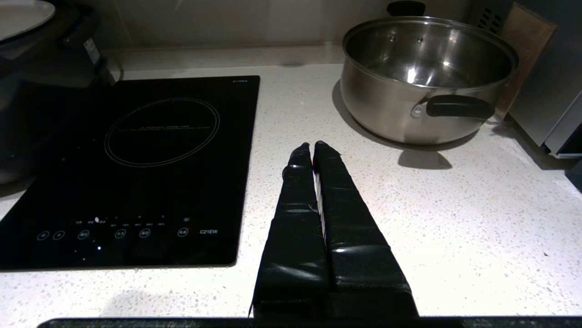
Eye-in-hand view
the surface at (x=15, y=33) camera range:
0.384 metres
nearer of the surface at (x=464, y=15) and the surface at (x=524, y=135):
The surface at (x=524, y=135)
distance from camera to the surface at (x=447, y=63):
0.518 metres
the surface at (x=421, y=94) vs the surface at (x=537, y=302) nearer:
The surface at (x=537, y=302)
